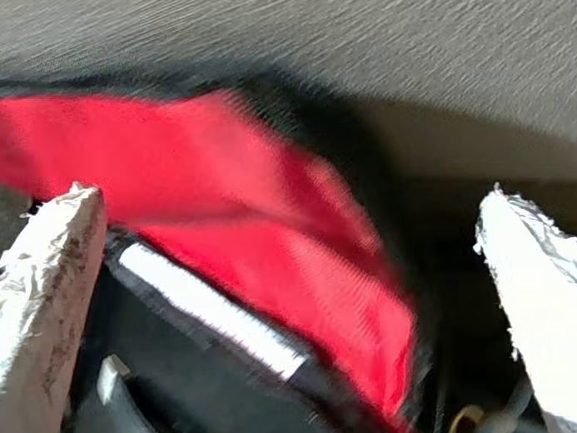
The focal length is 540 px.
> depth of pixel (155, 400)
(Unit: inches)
13.3 in
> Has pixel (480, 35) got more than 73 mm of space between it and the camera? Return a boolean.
true
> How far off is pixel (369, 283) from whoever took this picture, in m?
0.191 m
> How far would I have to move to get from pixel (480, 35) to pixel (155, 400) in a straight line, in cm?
29.2 cm
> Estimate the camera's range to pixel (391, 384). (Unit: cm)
20.0 cm
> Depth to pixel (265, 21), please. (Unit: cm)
14.1 cm
